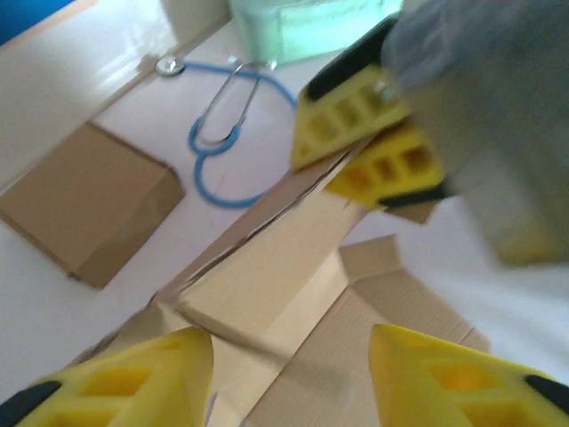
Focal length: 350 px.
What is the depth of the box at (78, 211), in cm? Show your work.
Real size ≈ 15.0 cm
Edge pixels: (44, 253), (133, 146)
Size in pixels = sqrt((133 - 44)^2 + (253 - 146)^2) = 139 px
Distance from the camera = focal length * real size / size in pixels = 350 * 15.0 / 139 = 37.8 cm
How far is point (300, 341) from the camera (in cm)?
33.1
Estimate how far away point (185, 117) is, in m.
0.51
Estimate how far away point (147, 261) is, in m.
0.40
